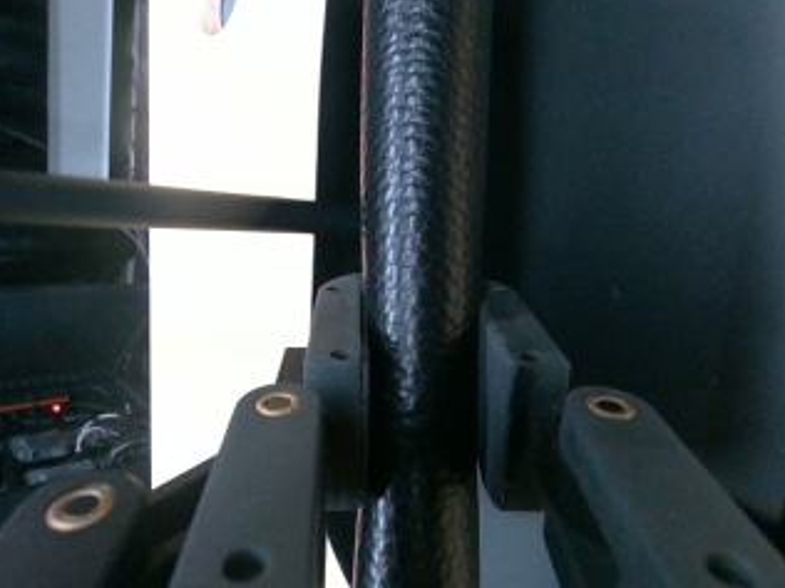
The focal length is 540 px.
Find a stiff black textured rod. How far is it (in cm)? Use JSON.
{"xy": [428, 31], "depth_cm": 8.9}
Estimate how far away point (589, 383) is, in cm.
16.1
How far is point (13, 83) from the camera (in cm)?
133.1
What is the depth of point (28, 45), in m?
1.32
